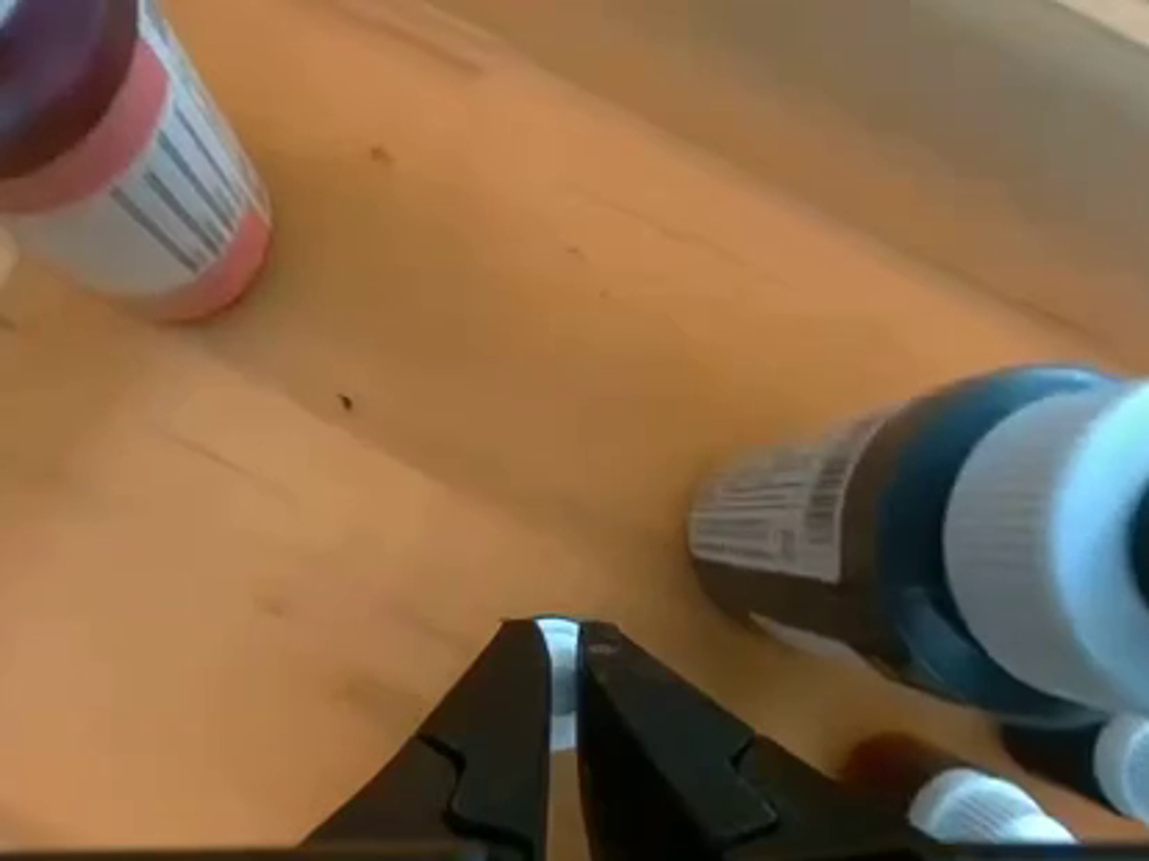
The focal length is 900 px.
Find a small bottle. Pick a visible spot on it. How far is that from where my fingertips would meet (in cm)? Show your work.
Where the fingertips would meet: pixel (566, 653), depth ≈ 10.9 cm
Small bottle: pixel (1056, 540), depth ≈ 6.6 cm
Ahead = object depth - fingertip depth = 6.6 - 10.9 = -4.3 cm
Right of the fingertips ≈ 3.2 cm
Down from the fingertips ≈ -1.6 cm
Distance = √(ahead² + right² + down²) = √((-4.3)² + 3.2² + (-1.6)²) = 5.6 cm
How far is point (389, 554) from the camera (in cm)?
15.8
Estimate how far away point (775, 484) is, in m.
0.12
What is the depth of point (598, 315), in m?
0.16
